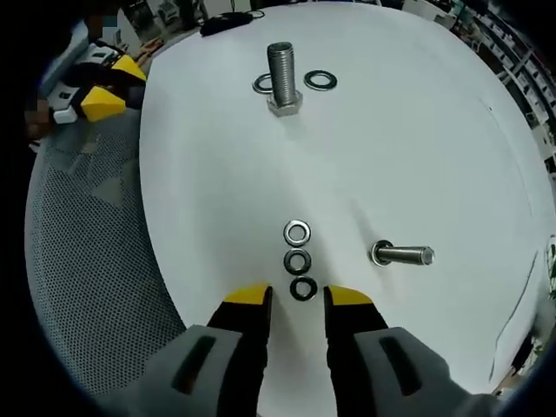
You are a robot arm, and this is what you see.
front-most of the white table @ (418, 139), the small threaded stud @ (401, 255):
The small threaded stud
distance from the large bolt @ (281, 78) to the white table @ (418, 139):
14.4 centimeters
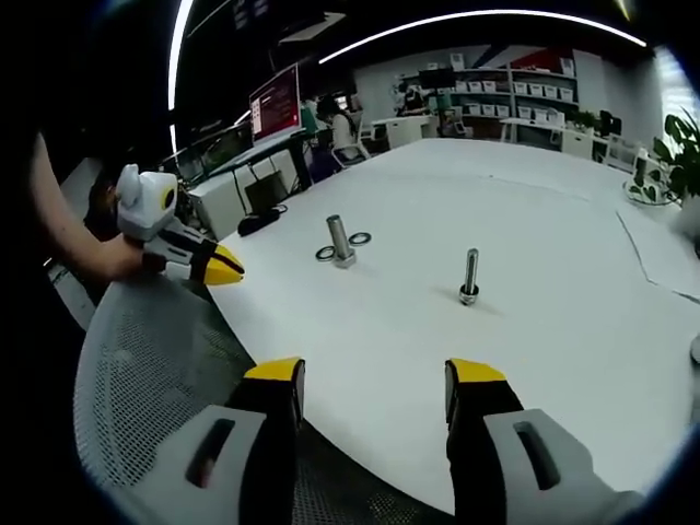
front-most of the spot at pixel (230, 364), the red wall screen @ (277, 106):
The spot at pixel (230, 364)
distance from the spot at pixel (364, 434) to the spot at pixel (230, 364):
16.6 centimeters
